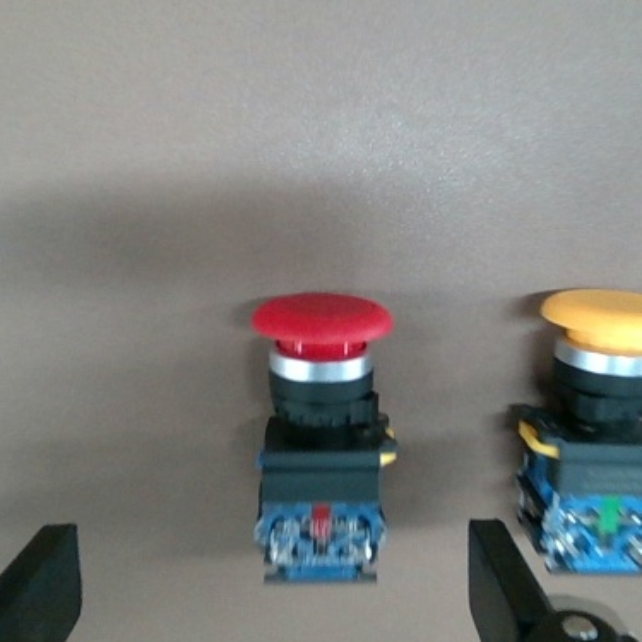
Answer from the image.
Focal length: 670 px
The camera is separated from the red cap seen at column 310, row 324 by 17.7 cm.
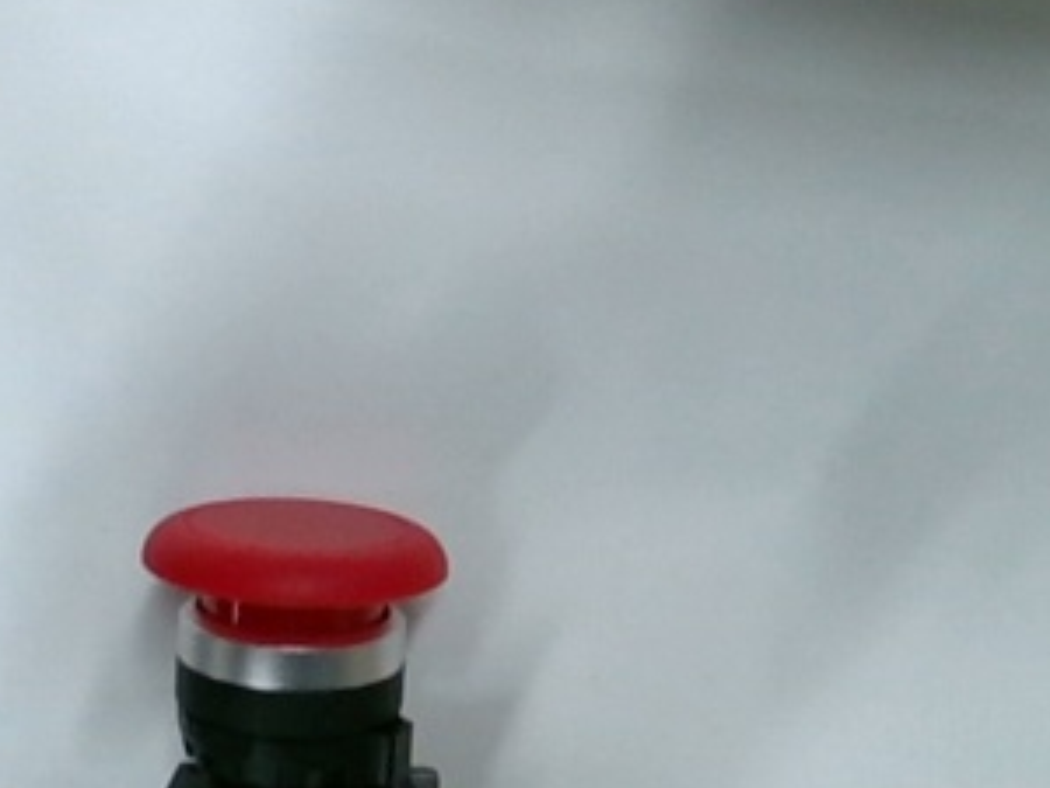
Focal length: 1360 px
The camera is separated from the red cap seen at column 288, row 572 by 16.3 cm.
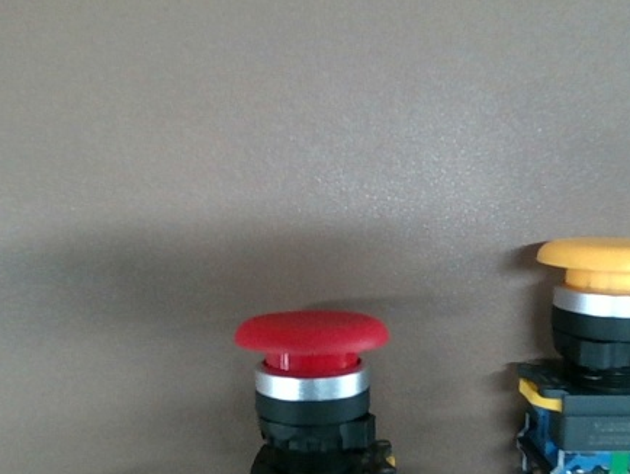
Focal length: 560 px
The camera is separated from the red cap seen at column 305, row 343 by 13.0 cm.
